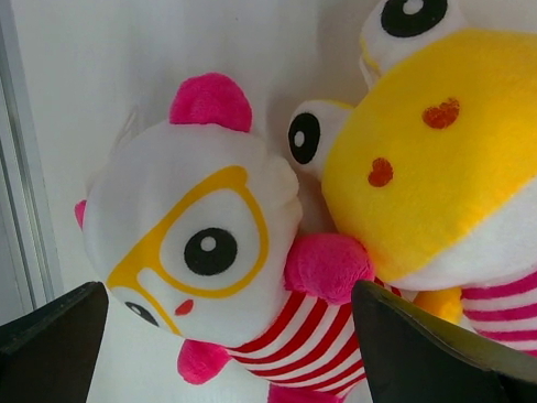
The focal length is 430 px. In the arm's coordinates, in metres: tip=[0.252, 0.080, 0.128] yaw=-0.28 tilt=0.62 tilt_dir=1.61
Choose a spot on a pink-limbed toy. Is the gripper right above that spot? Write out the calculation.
Pink-limbed toy: pixel (197, 237)
Spot straight below the gripper: (244, 264)
Gap right in the image ≈ -0.018 m
Gap up in the image ≈ 0.012 m
Image right, in the arm's axes = (cos(yaw), sin(yaw)) = (cos(-0.28), sin(-0.28)) = (0.961, -0.276)
Image up, in the arm's axes = (-sin(yaw), cos(yaw)) = (0.276, 0.961)
Move = gap right * image right + gap up * image up = -0.018 * (0.961, -0.276) + 0.012 * (0.276, 0.961) = (-0.014, 0.017) m
New position = tip + move = (0.252, 0.080) + (-0.014, 0.017) = (0.238, 0.097) m
Length of the move = sqrt((-0.014)^2 + 0.017^2) = 0.022 m
Lined up (within 0.02 m)? 0.022 >= 0.02, so no
